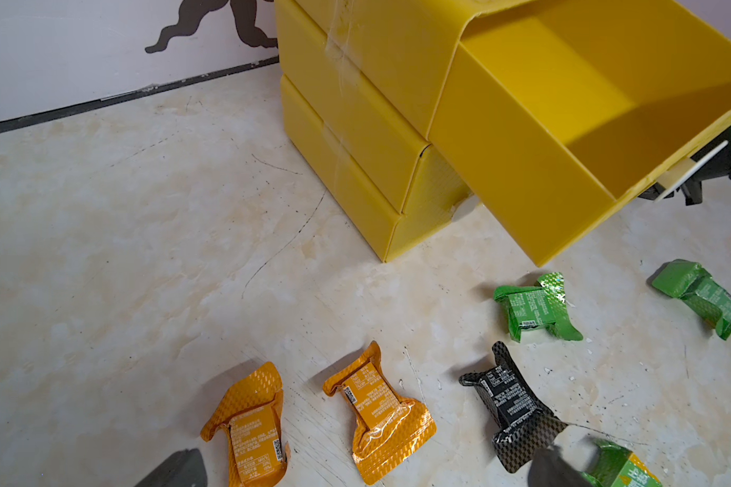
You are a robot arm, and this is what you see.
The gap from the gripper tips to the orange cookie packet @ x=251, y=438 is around 19.1 cm.
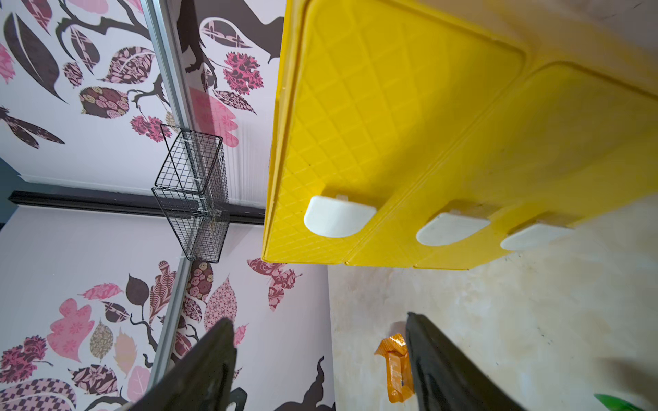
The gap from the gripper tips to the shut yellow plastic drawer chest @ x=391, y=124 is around 8.1 cm.
